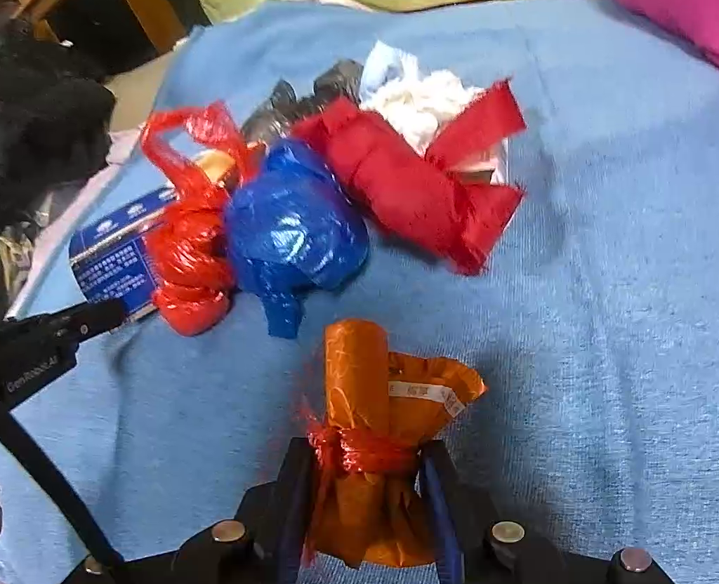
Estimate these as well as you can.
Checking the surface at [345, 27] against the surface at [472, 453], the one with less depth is the surface at [472, 453].
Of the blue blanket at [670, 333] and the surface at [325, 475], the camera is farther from the blue blanket at [670, 333].
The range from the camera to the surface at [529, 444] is 13.7 cm.
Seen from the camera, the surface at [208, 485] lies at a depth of 16.9 cm.
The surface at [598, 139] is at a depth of 22.4 cm.
